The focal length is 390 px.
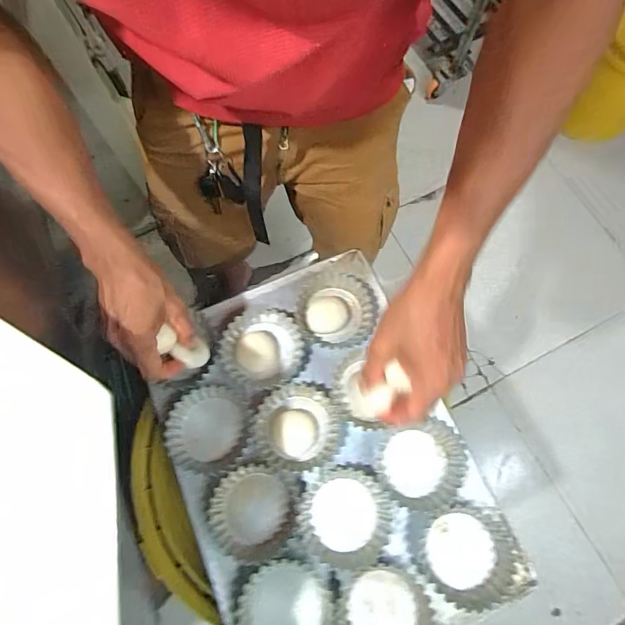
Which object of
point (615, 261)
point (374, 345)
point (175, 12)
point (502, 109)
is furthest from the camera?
point (615, 261)

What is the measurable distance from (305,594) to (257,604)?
5.3 cm

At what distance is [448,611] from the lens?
41.0 cm

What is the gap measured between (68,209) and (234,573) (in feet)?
1.375

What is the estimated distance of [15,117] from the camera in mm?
306

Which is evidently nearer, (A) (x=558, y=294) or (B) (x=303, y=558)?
(B) (x=303, y=558)

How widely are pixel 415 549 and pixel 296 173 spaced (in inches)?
19.92

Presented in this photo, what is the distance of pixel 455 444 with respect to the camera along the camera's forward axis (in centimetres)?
47.2

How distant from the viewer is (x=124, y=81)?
0.961 metres

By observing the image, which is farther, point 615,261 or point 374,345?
point 615,261

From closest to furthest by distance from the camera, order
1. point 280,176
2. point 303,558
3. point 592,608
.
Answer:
point 303,558
point 280,176
point 592,608

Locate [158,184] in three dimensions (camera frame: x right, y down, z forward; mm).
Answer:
(-224, -187, 574)

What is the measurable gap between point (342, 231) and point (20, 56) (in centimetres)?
46.5

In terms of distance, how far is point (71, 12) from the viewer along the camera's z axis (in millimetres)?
845

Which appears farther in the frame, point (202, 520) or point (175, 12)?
point (202, 520)

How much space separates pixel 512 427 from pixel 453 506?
731 mm

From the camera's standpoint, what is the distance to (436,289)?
311 mm

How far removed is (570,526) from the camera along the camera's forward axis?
1.003m

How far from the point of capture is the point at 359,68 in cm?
39.1

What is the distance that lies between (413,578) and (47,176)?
1.742ft

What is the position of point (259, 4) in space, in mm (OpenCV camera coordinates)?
(-34, -194, 248)

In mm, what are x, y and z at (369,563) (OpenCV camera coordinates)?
(62, 273, 429)

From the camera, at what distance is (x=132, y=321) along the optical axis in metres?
0.375
